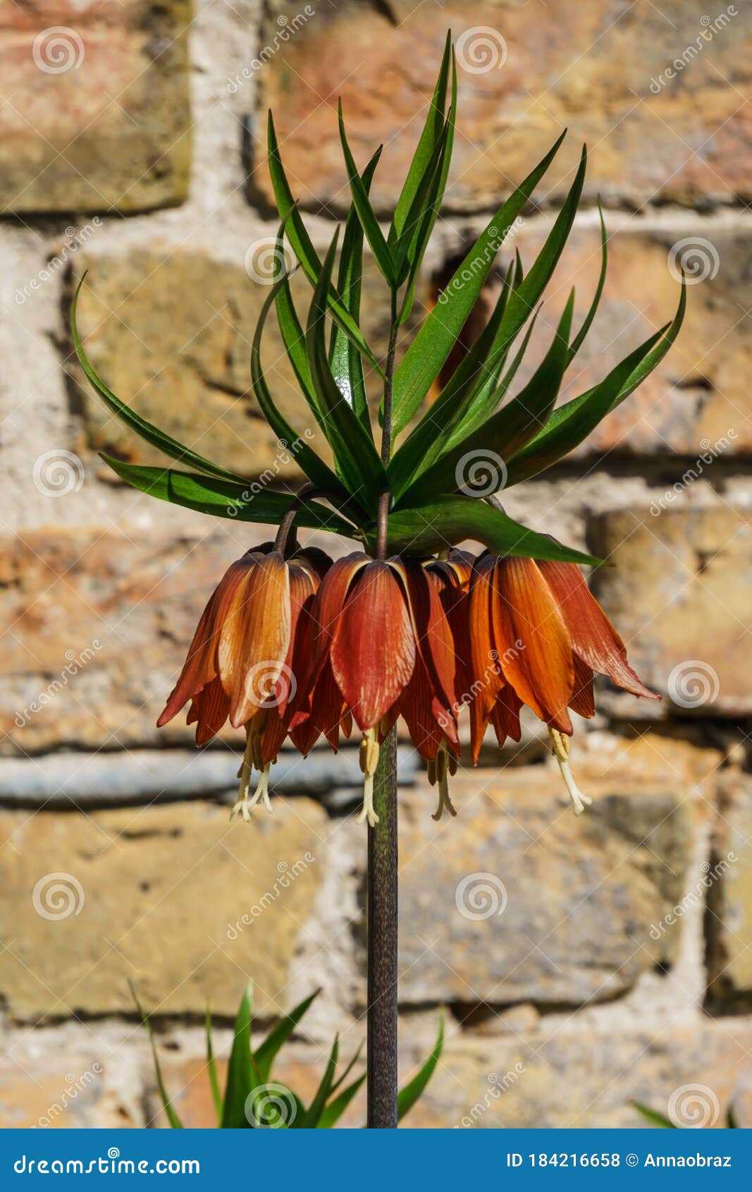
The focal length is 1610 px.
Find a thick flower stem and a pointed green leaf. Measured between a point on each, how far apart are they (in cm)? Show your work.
Thick flower stem: pixel (385, 943), depth ≈ 51.4 cm
Pointed green leaf: pixel (455, 305), depth ≈ 54.5 cm
Gap in the image plane ≈ 21.0 cm
Depth gap = 54.5 - 51.4 = 3.1 cm
Distance = sqrt(gap in the image plane^2 + depth gap^2) = sqrt(21.0^2 + 3.1^2) = 21.2 cm
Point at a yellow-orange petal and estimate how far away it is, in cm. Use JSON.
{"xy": [533, 640], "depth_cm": 50.8}
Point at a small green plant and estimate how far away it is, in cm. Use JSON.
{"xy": [270, 1092], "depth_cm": 67.8}
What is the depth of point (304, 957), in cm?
86.1
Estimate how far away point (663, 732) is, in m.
0.876
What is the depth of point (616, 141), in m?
0.864
